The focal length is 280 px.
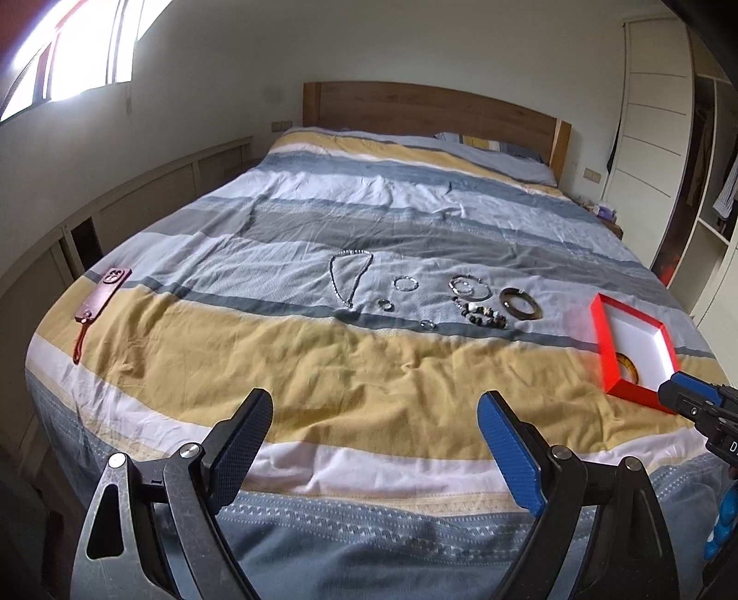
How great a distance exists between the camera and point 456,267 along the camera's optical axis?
0.500 m

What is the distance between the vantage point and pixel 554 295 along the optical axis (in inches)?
18.38

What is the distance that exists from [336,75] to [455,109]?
836 mm

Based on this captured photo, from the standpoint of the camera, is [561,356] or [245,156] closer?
[561,356]

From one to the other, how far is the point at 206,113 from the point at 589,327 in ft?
6.616

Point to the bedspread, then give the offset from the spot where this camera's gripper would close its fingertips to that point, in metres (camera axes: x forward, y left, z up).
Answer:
(323, 360), offset (0.185, 0.058, -0.017)

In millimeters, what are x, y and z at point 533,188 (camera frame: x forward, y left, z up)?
(1273, -866, 690)

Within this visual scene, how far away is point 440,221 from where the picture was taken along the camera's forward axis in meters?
0.670

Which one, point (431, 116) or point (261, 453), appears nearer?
point (261, 453)

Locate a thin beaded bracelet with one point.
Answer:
(406, 284)

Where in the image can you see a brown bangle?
[520, 303]

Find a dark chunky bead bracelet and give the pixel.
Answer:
(482, 316)

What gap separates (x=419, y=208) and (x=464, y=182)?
1.655 feet

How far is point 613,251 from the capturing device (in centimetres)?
73.9

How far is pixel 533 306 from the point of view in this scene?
17.02 inches

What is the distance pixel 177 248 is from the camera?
0.476m

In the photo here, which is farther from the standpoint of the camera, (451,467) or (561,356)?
(561,356)

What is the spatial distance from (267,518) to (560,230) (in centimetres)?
103.4

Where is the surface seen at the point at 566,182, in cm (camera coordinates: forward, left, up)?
(163.4, -145.4, 100.6)

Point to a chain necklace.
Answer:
[351, 277]

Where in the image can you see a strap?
[104, 296]

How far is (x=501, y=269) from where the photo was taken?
1.688ft

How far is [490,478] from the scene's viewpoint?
21.1cm
